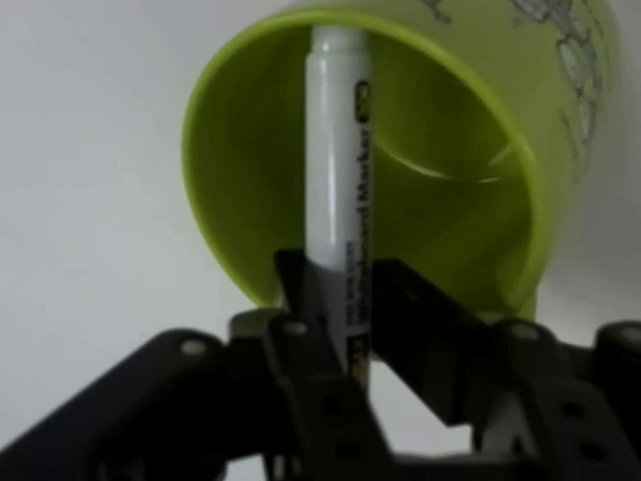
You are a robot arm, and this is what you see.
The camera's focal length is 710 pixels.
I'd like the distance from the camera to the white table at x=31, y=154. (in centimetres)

About 34.5 centimetres

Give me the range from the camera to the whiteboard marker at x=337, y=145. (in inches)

About 5.8 inches

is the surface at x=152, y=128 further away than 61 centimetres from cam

No

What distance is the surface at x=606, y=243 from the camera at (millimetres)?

About 241 millimetres

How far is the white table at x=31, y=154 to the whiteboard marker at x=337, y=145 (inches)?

About 9.8 inches

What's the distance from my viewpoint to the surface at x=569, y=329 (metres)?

About 0.263 metres

